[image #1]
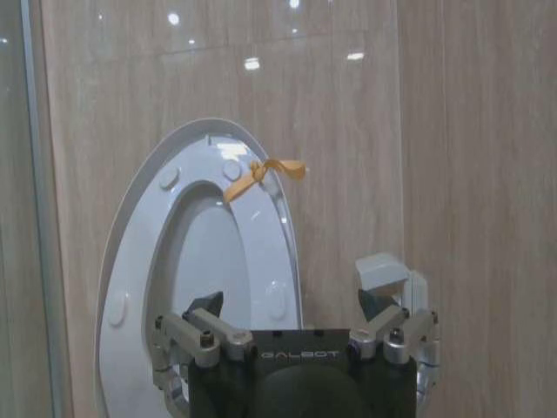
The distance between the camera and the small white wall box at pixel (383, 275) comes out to 64.8 cm.
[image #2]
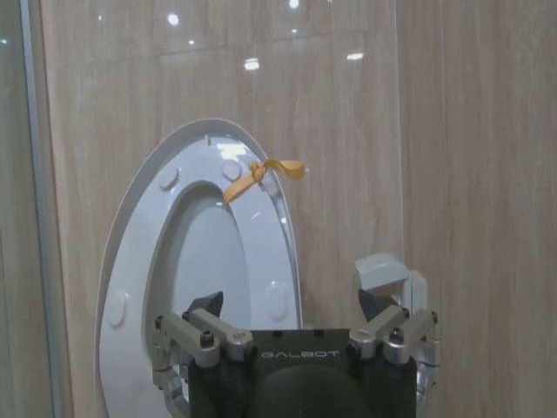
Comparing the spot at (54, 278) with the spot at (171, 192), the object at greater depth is the spot at (54, 278).
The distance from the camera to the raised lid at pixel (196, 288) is 56.7 cm.
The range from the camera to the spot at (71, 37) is 84.4 cm.
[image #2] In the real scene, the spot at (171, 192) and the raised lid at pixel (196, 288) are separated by 15.3 cm, point to point.
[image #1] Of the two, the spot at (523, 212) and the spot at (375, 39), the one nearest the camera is the spot at (523, 212).
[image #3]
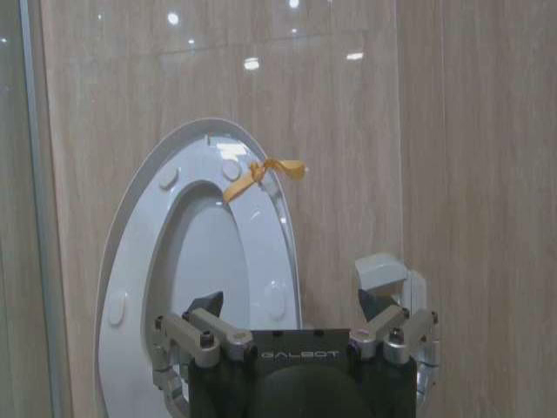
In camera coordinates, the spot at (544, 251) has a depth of 31.4 cm.
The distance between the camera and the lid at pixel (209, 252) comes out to 57.2 cm.
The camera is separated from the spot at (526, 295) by 33.9 cm.
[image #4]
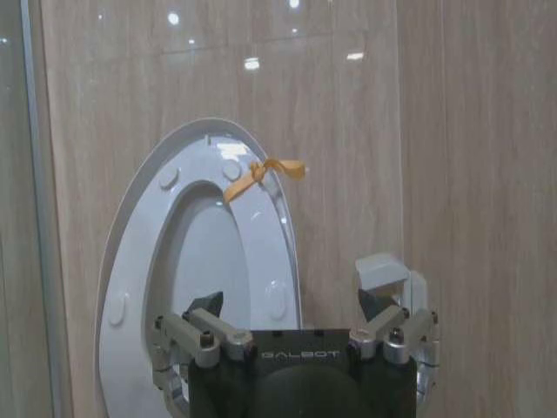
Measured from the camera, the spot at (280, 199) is 52.0 cm away.
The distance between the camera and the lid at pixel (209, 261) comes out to 57.0 cm.
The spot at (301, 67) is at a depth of 80.4 cm.
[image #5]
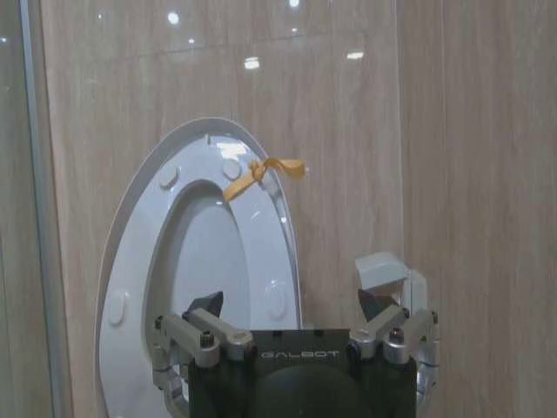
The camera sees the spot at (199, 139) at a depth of 60.3 cm.
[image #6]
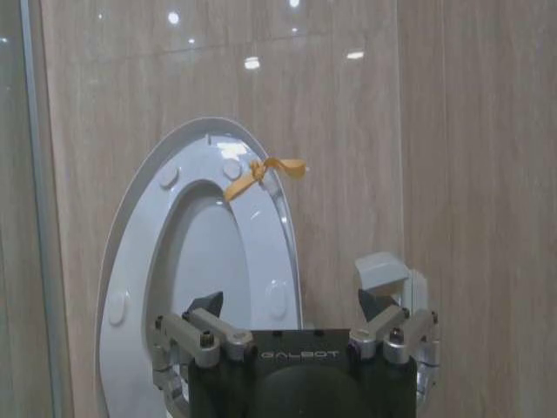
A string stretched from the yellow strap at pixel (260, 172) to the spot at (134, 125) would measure 53.6 cm.
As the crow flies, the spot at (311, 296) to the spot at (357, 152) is 33.5 cm.
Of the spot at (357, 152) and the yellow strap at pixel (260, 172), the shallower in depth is the yellow strap at pixel (260, 172).
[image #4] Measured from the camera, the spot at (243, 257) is 55.8 cm away.
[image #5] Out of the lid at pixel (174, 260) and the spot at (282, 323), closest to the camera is the spot at (282, 323).
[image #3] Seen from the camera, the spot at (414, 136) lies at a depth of 68.7 cm.
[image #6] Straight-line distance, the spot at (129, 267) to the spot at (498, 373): 63.0 cm.
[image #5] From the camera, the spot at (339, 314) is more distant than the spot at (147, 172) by 21.2 cm.
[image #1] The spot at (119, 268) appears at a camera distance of 53.4 cm.
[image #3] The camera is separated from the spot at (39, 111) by 83.7 cm.
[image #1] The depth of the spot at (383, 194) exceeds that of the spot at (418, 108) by 12.9 cm.
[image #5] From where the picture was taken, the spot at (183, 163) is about 56.7 cm away.
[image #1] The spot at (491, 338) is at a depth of 40.9 cm.
